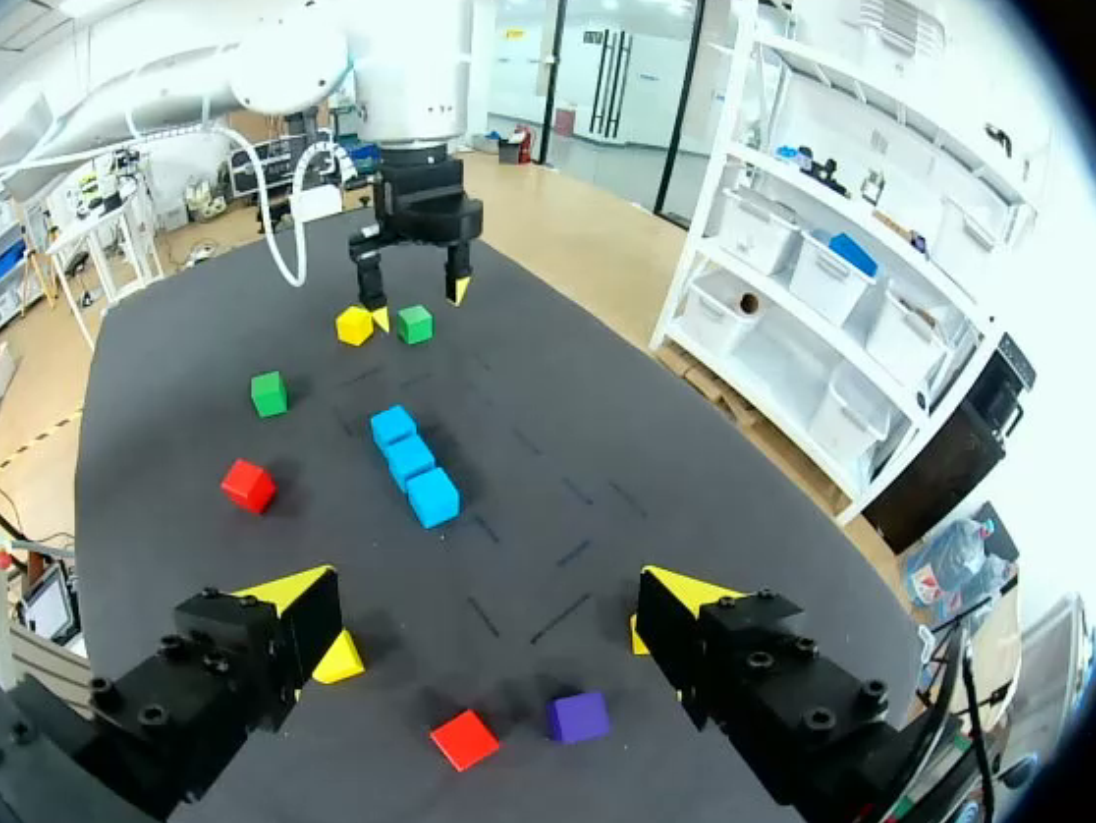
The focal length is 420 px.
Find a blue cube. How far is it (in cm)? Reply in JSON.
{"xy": [433, 492], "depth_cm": 30.2}
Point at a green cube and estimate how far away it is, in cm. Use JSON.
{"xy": [415, 325], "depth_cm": 44.3}
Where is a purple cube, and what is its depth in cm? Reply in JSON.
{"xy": [576, 717], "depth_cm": 20.2}
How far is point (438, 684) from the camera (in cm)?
23.5
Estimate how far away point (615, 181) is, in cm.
314.1
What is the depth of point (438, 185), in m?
0.313
